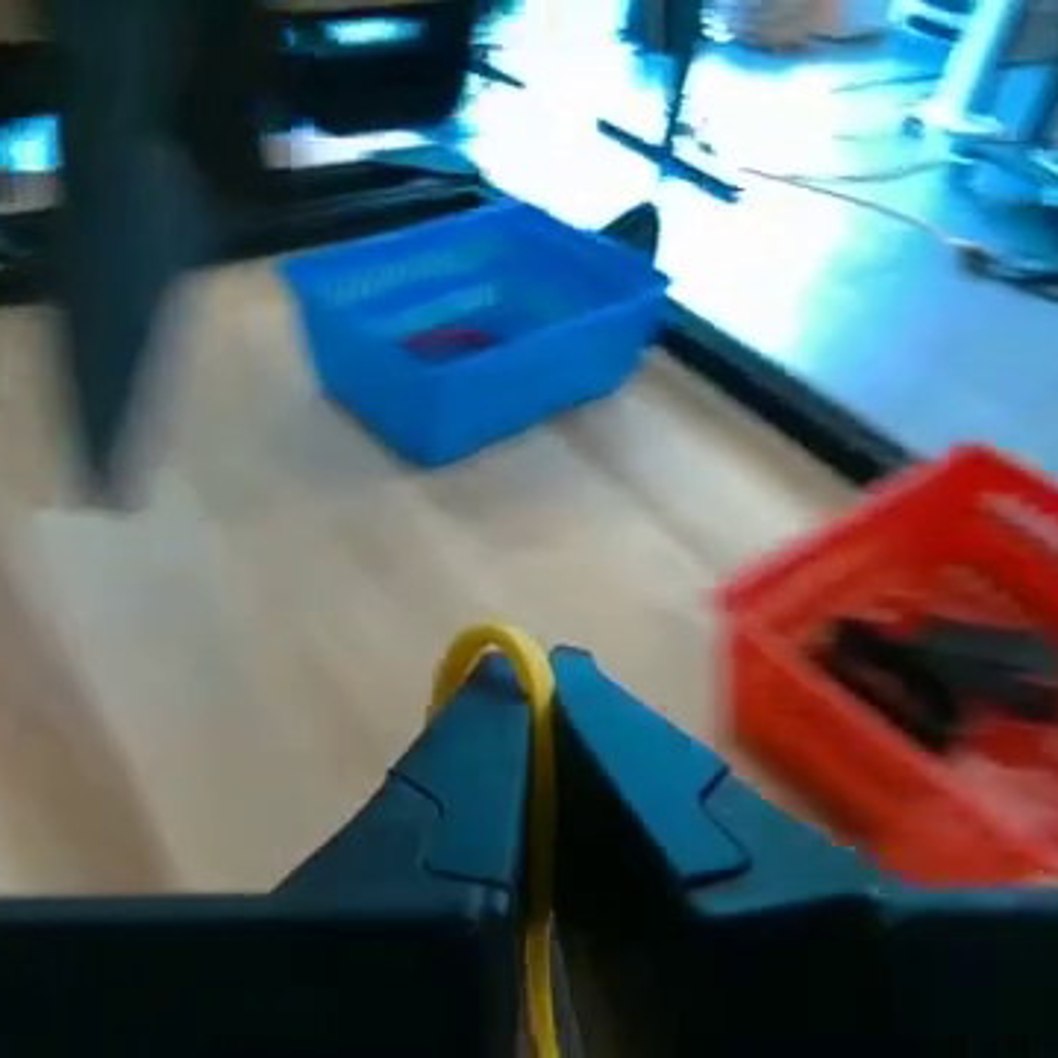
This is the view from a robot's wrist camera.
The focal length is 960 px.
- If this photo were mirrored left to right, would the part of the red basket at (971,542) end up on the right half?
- No.
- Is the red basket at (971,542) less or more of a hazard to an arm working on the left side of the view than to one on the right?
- Less.
